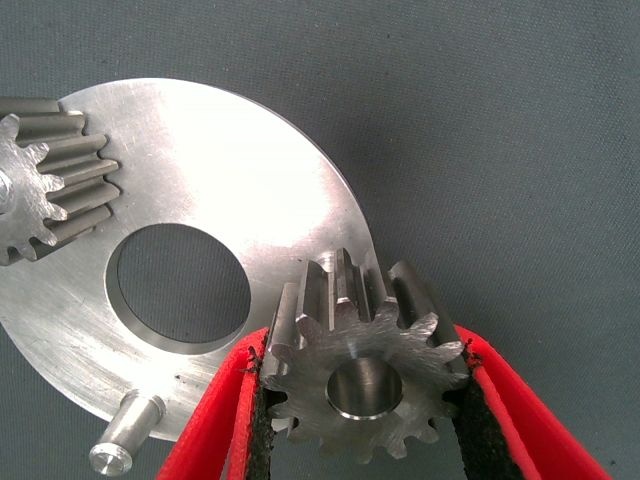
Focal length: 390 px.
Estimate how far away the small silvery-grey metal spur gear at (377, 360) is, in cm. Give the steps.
Real size ~ 3.9 cm
Opposite edges: (270, 334), (465, 382)
Apparent size = sqrt((465 - 270)**2 + (382 - 334)**2) = 201 px
Depth = focal length * real size / apparent size = 390 * 3.9 / 201 = 7.6 cm
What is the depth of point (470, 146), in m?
0.120
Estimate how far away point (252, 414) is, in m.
0.068
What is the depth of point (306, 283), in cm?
8.2
